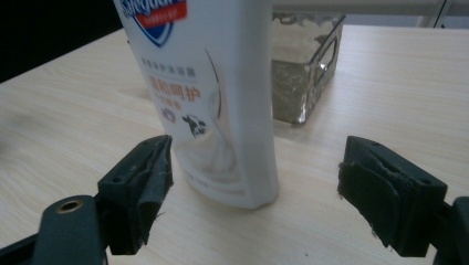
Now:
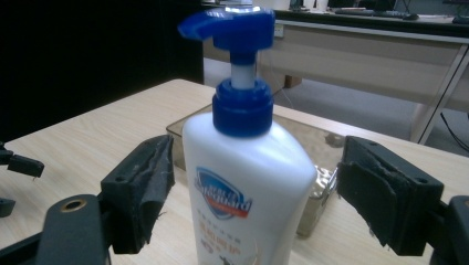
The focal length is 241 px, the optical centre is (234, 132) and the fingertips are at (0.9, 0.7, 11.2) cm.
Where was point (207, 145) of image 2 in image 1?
out of view
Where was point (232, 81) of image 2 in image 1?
out of view
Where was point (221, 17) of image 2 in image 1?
out of view
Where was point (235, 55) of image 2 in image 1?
out of view
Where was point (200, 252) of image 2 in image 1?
[167, 128]
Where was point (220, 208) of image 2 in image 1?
[155, 20]
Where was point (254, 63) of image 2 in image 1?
out of view
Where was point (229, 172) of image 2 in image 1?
out of view
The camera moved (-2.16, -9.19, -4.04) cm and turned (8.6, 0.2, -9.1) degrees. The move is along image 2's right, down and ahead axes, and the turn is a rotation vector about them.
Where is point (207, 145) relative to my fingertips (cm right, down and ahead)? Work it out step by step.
Match in image 1: out of view, so can't triangulate
Estimated depth ≈ 14.7 cm
Right of the camera = (x - centre x) × depth / focal length = (207 - 234) × 14.7 / 241 = -1.6 cm
Down from the camera = (y - centre y) × depth / focal length = (145 - 132) × 14.7 / 241 = 0.8 cm
From the fingertips = (right, down, depth) - fingertips = (-1.6, 0.8, 14.7) - (0.9, 0.7, 11.2) = (-2.5, 0.1, 3.5) cm
Is that point where the fingertips would close? no
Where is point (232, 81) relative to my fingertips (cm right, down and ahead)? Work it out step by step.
Match in image 1: out of view, so can't triangulate
Estimated depth ≈ 13.0 cm
Right of the camera = (x - centre x) × depth / focal length = (232 - 234) × 13.0 / 241 = -0.1 cm
Down from the camera = (y - centre y) × depth / focal length = (81 - 132) × 13.0 / 241 = -2.8 cm
From the fingertips = (right, down, depth) - fingertips = (-0.1, -2.8, 13.0) - (0.9, 0.7, 11.2) = (-1.0, -3.5, 1.8) cm
Is that point where the fingertips would close? no
